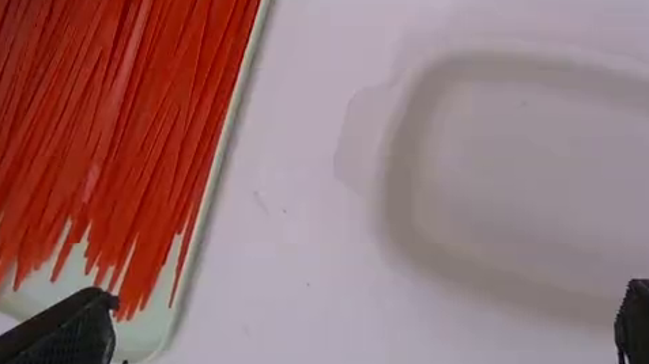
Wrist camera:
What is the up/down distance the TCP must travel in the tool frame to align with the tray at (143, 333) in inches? down: 8.4
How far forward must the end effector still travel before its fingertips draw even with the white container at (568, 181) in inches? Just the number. 7.6
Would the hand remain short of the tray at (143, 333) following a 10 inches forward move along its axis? no
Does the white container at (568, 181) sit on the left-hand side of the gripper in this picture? no
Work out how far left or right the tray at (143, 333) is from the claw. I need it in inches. left: 5.9
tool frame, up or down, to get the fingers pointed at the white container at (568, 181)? down
